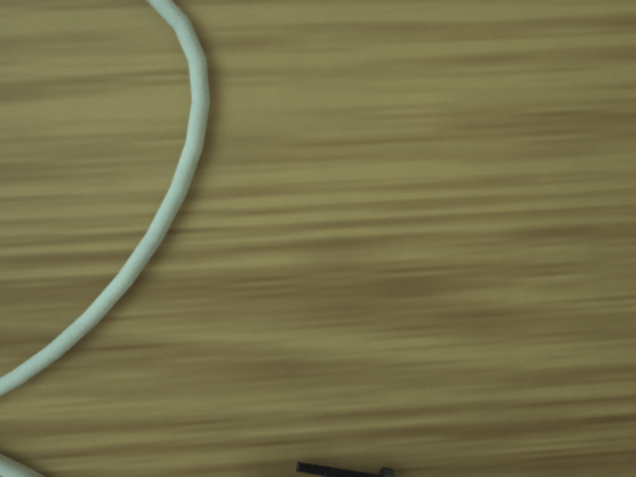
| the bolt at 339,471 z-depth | 0.129 m |
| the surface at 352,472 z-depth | 0.129 m |
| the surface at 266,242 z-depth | 0.120 m |
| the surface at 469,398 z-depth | 0.130 m |
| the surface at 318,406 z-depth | 0.129 m |
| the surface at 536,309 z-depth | 0.126 m |
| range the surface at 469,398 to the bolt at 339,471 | 0.043 m |
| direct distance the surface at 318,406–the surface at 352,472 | 0.021 m |
